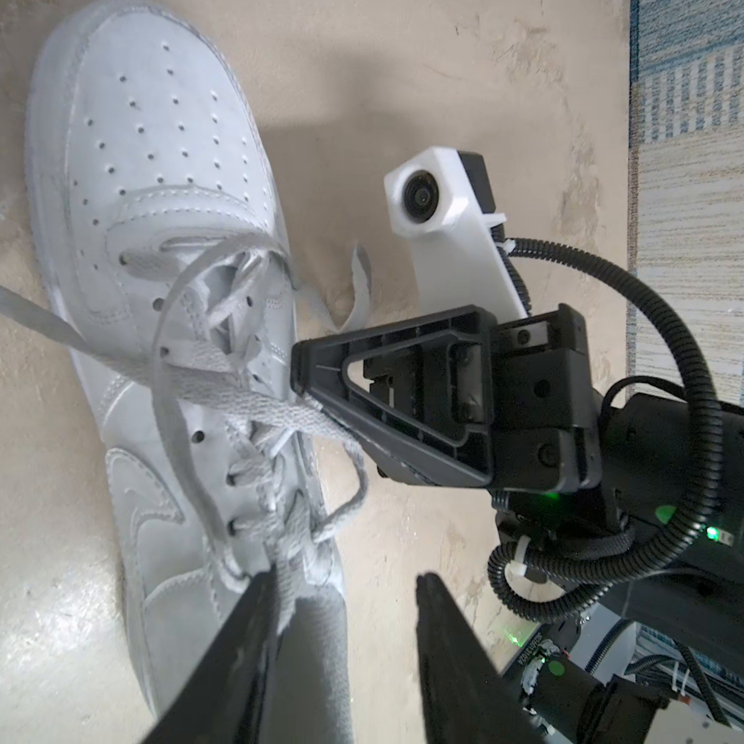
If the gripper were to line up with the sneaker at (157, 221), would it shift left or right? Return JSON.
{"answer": "left"}
